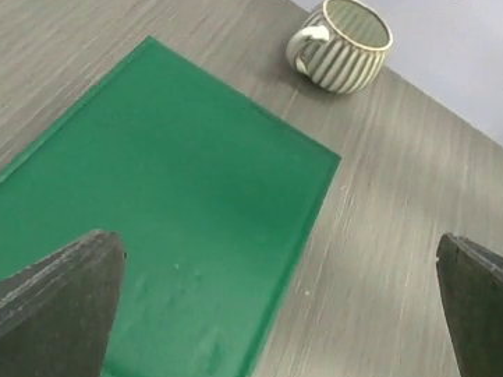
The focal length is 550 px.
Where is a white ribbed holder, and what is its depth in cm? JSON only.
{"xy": [340, 48], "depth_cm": 56.0}
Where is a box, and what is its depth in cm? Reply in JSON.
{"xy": [167, 159], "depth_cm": 34.2}
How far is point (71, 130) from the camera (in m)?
0.323
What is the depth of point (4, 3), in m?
0.471
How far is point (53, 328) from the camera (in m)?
0.104
